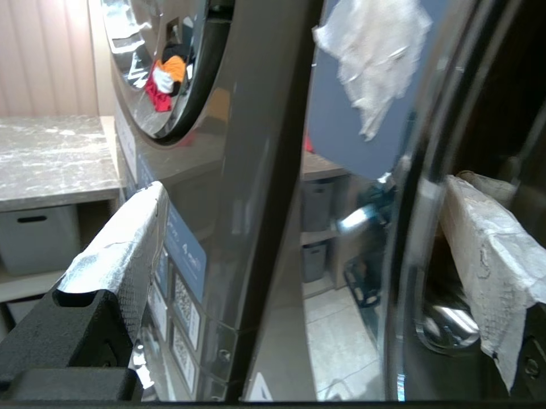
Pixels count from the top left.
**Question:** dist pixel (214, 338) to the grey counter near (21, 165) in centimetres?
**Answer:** ~95.9 centimeters

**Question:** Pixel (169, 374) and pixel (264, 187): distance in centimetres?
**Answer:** ~58.7 centimeters

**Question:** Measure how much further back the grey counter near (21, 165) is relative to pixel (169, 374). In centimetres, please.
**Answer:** ~34.7 centimeters

